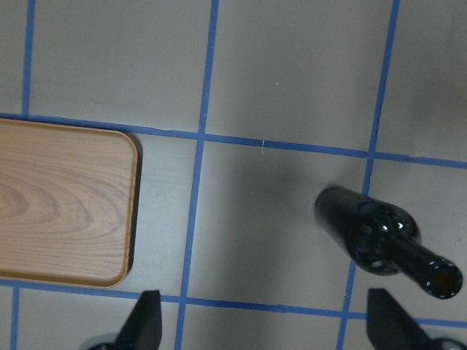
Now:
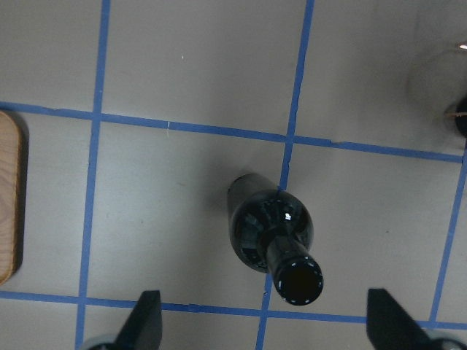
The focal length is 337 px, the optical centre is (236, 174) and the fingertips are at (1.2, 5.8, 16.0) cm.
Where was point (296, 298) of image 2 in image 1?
[444, 293]
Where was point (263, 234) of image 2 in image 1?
[388, 241]
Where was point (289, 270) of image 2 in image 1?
[434, 272]
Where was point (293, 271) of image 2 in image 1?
[438, 272]
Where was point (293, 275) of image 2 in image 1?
[439, 276]
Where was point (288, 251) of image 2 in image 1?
[424, 256]
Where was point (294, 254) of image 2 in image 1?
[431, 257]
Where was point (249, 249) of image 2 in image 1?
[367, 254]
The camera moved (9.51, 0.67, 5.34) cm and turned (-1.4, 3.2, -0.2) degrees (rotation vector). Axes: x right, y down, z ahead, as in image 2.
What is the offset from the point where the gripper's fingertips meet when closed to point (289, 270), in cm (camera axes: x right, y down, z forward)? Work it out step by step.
In image 1: (434, 272)
Lens distortion: small
Without the rotation = (434, 272) rotated by (1.4, -3.2, 0.2) degrees = (408, 261)
Parallax in x = 408 - 289 = 119 px
Pixels from centre = 408 - 236 = 172 px
Depth = (focal length * move right - pixels from centre * move ahead) / parallax = (337 * 9.51 - 172 * 5.34) / 119 = (3204.87 - 918.48) / 119 = 2286.39 / 119 = 19.2 cm
Right of the camera = (x - centre x) * depth / focal length = (289 - 236) * 19.2 / 337 = 3.0 cm
Down from the camera = (y - centre y) * depth / focal length = (270 - 174) * 19.2 / 337 = 5.5 cm
From the fingertips = (right, down, depth) - fingertips = (3.0, 5.5, 19.2) - (1.2, 5.8, 16.0) = (1.8, -0.3, 3.2) cm
Is that point where the fingertips would close? no
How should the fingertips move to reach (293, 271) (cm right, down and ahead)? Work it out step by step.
In image 1: (438, 272)
Lens distortion: small
Without the rotation = (438, 272) rotated by (1.4, -3.2, 0.2) degrees = (412, 261)
Parallax in x = 412 - 293 = 119 px
Pixels from centre = 412 - 236 = 176 px
Depth = (focal length * move right - pixels from centre * move ahead) / parallax = (337 * 9.51 - 176 * 5.34) / 119 = (3204.87 - 939.84) / 119 = 2265.03 / 119 = 19.0 cm
Right of the camera = (x - centre x) * depth / focal length = (293 - 236) * 19.0 / 337 = 3.2 cm
Down from the camera = (y - centre y) * depth / focal length = (271 - 174) * 19.0 / 337 = 5.5 cm
From the fingertips = (right, down, depth) - fingertips = (3.2, 5.5, 19.0) - (1.2, 5.8, 16.0) = (2.0, -0.3, 3.0) cm
Is that point where the fingertips would close? no
